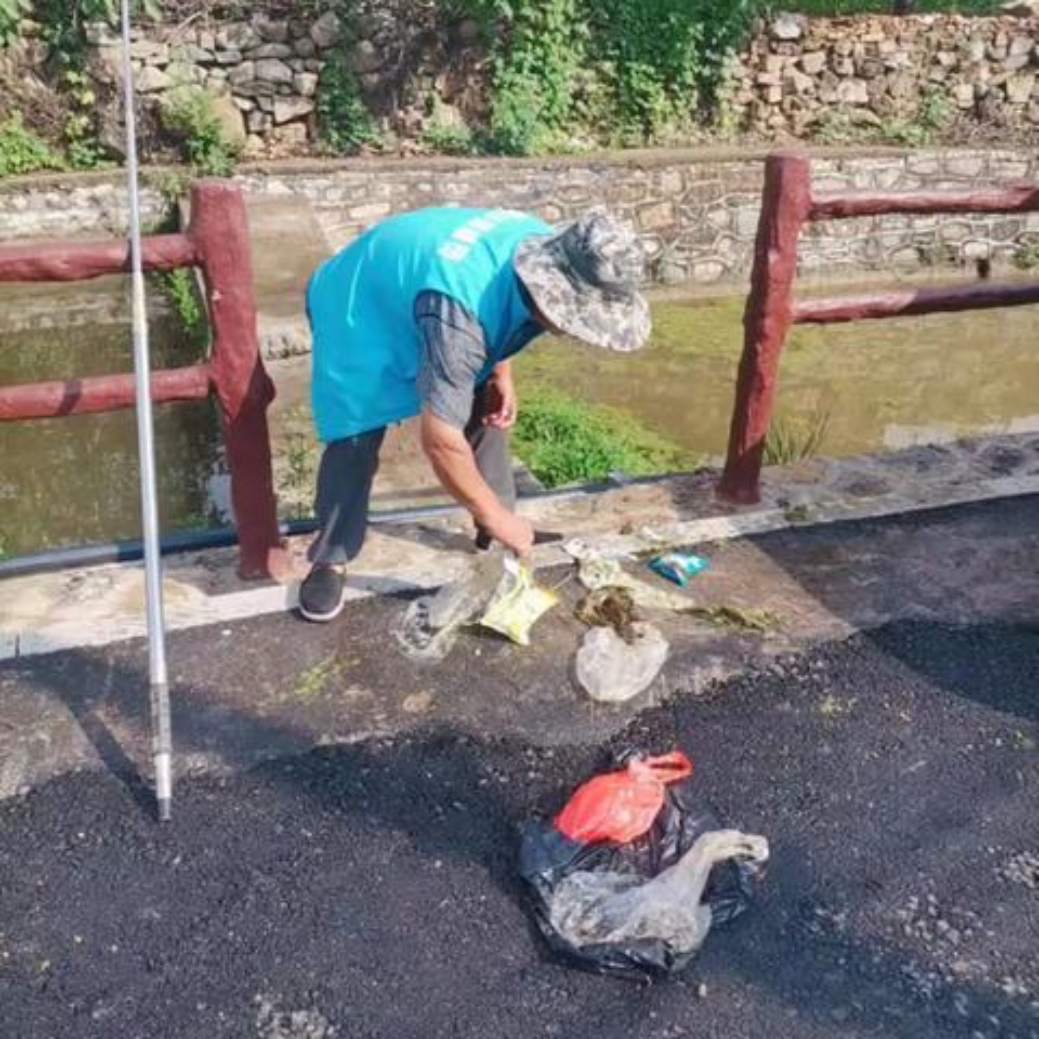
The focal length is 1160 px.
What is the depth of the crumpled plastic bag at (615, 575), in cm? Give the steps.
Endpoints: (564, 545), (686, 609)
Actual size ≈ 44.5 cm
Size in the image = √((686 − 564)² + (609 − 545)²) = 138 px
Distance from the camera = focal length × actual size / size in the image = 1160 × 44.5 / 138 = 374.1 cm
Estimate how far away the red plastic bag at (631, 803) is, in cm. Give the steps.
Endpoints: (554, 829), (692, 764)
Actual size ≈ 35.9 cm
Size in the image = √((692 − 554)² + (829 − 764)²) = 153 px
Distance from the camera = focal length × actual size / size in the image = 1160 × 35.9 / 153 = 272.2 cm
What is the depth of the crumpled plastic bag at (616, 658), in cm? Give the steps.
Endpoints: (574, 659), (667, 659)
Actual size ≈ 26.8 cm
Size in the image = 667 − 574 = 93 px
Distance from the camera = focal length × actual size / size in the image = 1160 × 26.8 / 93 = 334.3 cm
